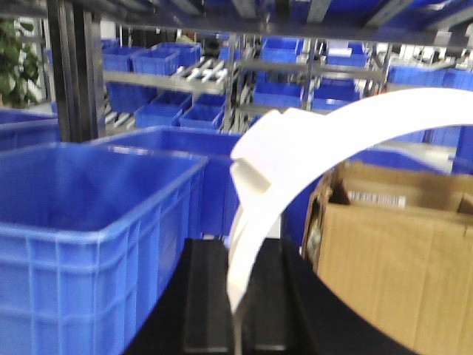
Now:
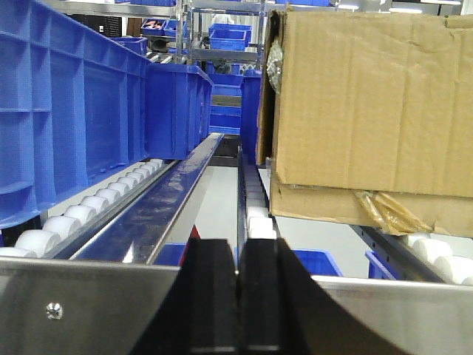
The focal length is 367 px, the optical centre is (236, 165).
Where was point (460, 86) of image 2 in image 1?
out of view
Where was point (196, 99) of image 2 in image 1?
hidden
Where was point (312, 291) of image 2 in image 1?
on the gripper
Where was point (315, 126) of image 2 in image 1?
[347, 298]
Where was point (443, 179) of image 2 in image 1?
out of view
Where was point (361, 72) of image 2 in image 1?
[387, 262]
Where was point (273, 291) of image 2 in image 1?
on the gripper
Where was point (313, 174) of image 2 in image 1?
hidden
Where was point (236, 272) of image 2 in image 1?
on the gripper
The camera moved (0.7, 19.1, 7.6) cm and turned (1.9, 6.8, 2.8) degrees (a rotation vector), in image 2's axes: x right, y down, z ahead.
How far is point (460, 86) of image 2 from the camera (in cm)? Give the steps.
In image 1: out of view, so can't triangulate
Depth by eye: about 31.9 cm
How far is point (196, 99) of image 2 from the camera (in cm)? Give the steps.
In image 1: hidden, so can't triangulate
Depth by eye: about 71.5 cm
